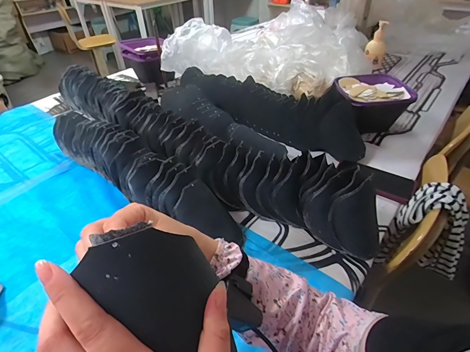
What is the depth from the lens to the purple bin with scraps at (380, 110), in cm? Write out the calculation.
Opposite edges: (340, 94), (417, 94)
Real span parallel to the image plane ~ 21.5 cm
Span in pixels = 417 - 340 = 77 px
Focal length ~ 290 px
Distance = focal length * real span / span in pixels = 290 * 21.5 / 77 = 81.0 cm
